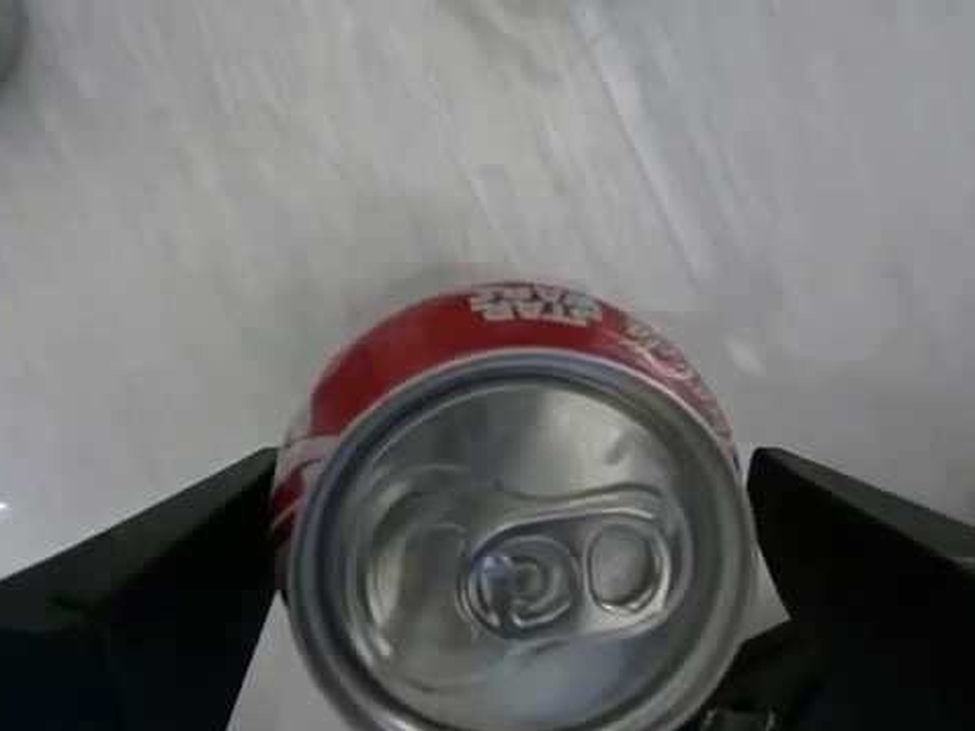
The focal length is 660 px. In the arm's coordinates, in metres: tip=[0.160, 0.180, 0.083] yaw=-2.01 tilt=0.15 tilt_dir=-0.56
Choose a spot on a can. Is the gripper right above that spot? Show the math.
Can: at (515, 523)
Going straight down, the gripper lands at: (527, 482)
Offset right in the picture ≈ -0.006 m
Offset up in the picture ≈ 0.007 m, ignoring height (the point only appears below the landing spot because of the viewpoint)
Picture right, in the arm's axes = (cos(yaw), sin(yaw)) = (cos(-2.01), sin(-2.01)) = (-0.425, -0.905)
Picture up, in the arm's axes = (-sin(yaw), cos(yaw)) = (0.905, -0.425)
Move = offset right × picture right + offset up × picture up = -0.006 × (-0.425, -0.905) + 0.007 × (0.905, -0.425) = (0.009, 0.002) m
New position = tip + move = (0.160, 0.180) + (0.009, 0.002) = (0.169, 0.182) m
Distance to move = √(0.009² + 0.002²) = 0.009 m
Lined up (within 0.02 m)? 0.009 < 0.02, so yes
